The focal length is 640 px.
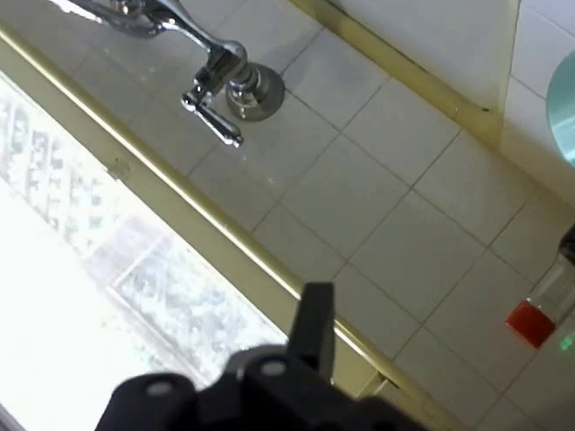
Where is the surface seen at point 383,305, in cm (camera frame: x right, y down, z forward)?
(10.8, 10.2, 70.5)

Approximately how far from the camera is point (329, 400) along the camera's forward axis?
10.1cm

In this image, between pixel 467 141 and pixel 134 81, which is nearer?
pixel 467 141

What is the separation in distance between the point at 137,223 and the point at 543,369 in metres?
0.547

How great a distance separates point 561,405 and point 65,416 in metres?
0.606

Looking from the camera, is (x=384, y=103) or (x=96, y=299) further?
(x=96, y=299)

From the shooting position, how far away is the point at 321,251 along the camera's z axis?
0.743m

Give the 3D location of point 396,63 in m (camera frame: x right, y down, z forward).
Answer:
(0.129, -0.180, 0.748)

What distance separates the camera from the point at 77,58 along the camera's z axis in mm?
917

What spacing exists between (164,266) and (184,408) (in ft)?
2.505

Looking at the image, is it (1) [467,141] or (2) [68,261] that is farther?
(2) [68,261]

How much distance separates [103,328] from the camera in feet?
2.831

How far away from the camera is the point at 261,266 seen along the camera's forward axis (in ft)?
2.537

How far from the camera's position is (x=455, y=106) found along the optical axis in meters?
0.710

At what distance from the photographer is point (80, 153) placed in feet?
3.062

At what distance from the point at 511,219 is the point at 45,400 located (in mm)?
627

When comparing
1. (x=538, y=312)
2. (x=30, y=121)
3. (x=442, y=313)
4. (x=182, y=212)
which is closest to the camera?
(x=538, y=312)

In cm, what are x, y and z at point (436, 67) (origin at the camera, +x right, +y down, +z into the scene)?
(16.3, -16.2, 68.6)

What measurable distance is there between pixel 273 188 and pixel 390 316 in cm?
21.2

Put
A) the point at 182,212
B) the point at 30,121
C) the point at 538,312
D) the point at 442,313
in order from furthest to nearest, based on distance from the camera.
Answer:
the point at 30,121
the point at 182,212
the point at 442,313
the point at 538,312

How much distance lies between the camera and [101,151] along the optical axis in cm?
90.4

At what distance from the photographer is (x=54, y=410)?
85.5cm

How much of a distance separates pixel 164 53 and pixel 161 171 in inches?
6.38
